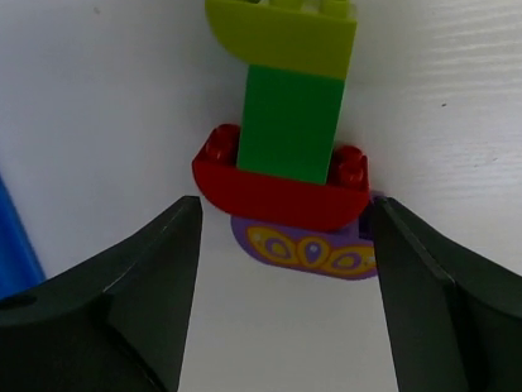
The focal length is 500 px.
Q: For moving the yellow-green lego seen at column 290, row 29 to the green brick seen at column 292, row 106, state the direction in the image: up or down.
A: down
Q: Would the gripper, opening to 2 inches, be too small for the green brick seen at column 292, row 106? (Y/N)
A: N.
